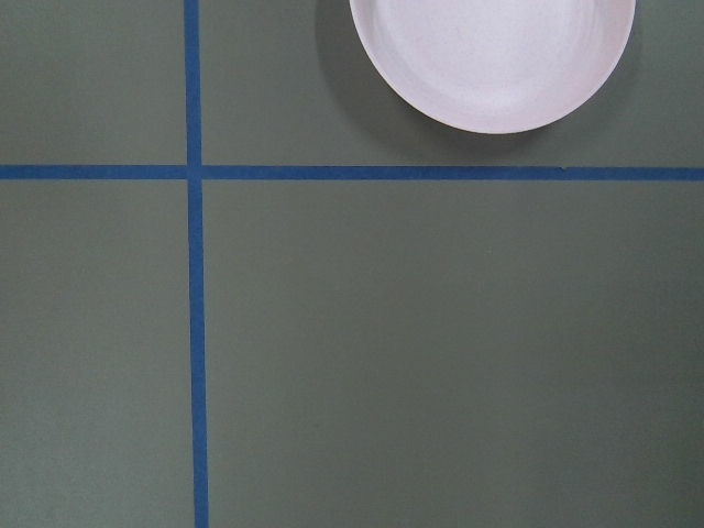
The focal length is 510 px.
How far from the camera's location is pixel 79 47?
350mm

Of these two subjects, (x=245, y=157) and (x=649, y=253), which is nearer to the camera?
(x=245, y=157)

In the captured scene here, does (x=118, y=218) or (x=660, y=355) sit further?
(x=660, y=355)

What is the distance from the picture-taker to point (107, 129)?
353mm

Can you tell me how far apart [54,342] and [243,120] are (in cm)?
20.5

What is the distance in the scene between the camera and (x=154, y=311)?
361 mm

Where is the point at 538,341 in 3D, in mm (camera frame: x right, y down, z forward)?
(140, 56, 383)

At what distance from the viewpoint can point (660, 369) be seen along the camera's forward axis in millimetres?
390

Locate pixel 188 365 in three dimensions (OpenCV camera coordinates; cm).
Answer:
(-11.6, 7.1, 36.4)

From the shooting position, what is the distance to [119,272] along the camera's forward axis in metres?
0.358

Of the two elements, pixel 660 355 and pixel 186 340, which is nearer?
pixel 186 340

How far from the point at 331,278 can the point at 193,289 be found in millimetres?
99

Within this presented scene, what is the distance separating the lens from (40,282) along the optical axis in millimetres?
354

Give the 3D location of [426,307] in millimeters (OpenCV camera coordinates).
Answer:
(55, 30, 375)

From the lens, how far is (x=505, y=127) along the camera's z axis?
0.353 m

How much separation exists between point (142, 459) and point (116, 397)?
4.8cm

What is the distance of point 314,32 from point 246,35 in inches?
1.85

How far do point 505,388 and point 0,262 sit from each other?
37.1 cm

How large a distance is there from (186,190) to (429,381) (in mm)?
223

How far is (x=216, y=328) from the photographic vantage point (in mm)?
365

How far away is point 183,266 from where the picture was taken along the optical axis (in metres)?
0.361
